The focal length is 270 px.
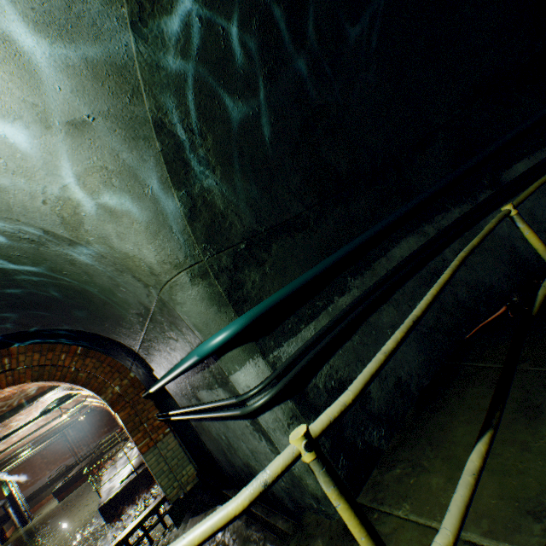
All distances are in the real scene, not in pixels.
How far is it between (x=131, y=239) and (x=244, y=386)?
1.45m

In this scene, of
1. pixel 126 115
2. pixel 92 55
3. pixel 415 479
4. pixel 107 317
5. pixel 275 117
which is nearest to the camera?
pixel 92 55

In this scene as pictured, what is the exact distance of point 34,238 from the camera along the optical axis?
2260mm

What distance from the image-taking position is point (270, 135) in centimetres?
268

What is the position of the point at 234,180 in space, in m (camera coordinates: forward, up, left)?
(2.49, 0.84, 0.35)

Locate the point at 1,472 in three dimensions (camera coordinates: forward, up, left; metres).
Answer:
(26.28, -19.18, 26.16)

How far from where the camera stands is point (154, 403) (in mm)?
5773

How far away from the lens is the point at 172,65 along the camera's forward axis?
1.94 m

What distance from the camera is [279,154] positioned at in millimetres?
2773

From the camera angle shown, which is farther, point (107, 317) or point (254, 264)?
point (107, 317)

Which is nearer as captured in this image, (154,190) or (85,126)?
(85,126)

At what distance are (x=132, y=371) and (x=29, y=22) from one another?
5.70 m

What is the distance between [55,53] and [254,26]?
149cm

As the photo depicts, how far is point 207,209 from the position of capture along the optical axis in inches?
91.5

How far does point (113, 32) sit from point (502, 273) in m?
4.49

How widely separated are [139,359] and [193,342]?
8.74 feet

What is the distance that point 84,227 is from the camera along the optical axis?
204cm

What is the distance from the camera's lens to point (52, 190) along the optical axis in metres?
1.84

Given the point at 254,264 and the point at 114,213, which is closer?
the point at 114,213

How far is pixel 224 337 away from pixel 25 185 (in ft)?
5.53

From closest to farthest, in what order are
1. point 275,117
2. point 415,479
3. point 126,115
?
point 126,115 → point 415,479 → point 275,117

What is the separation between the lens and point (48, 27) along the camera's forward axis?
4.79 feet

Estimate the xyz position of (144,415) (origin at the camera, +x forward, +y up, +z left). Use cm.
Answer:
(561, -293, 264)
